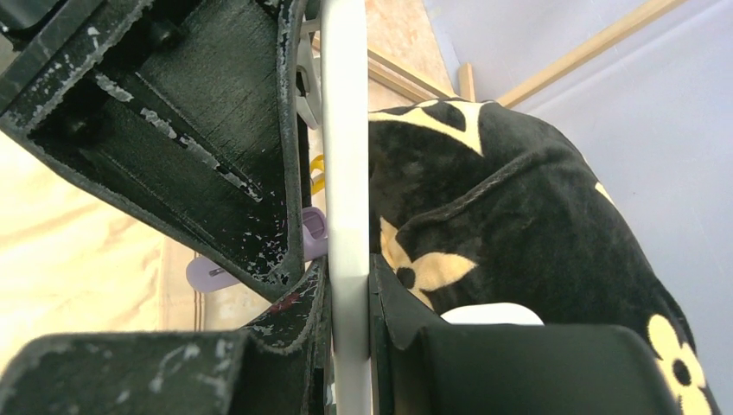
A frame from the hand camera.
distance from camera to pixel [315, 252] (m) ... 0.13
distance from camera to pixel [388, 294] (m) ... 0.10
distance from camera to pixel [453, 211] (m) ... 0.34
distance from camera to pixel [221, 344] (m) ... 0.03
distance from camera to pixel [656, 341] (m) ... 0.33
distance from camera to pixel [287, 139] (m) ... 0.10
